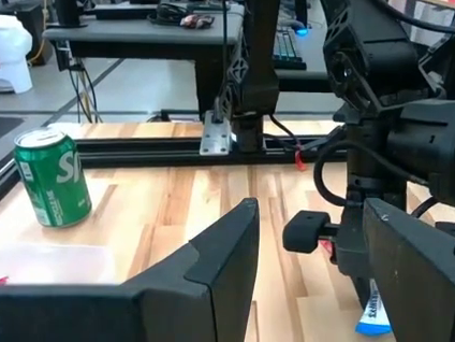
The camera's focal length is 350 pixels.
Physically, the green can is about 12.9 cm in length.
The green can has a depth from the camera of 40.4 cm.
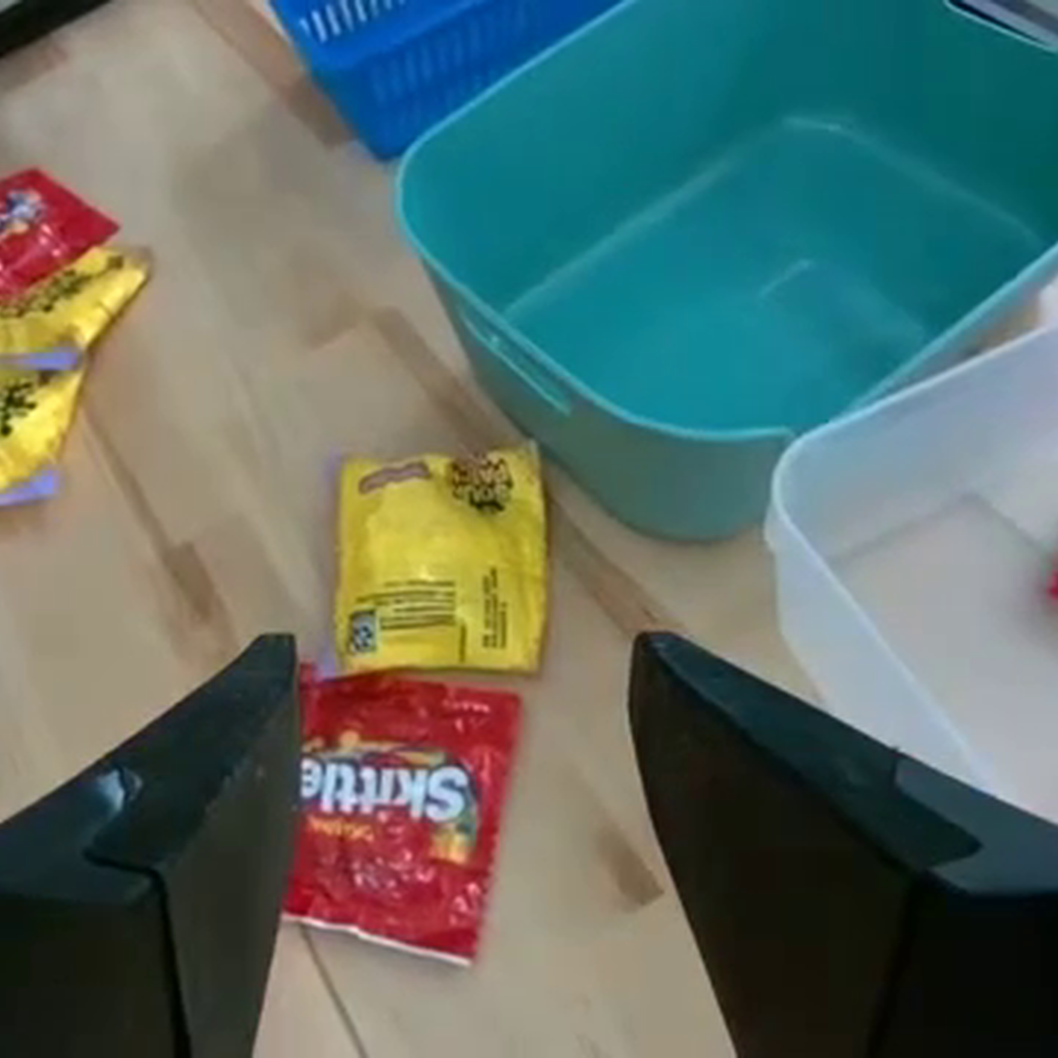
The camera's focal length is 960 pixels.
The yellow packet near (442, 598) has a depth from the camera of 27.8 cm.
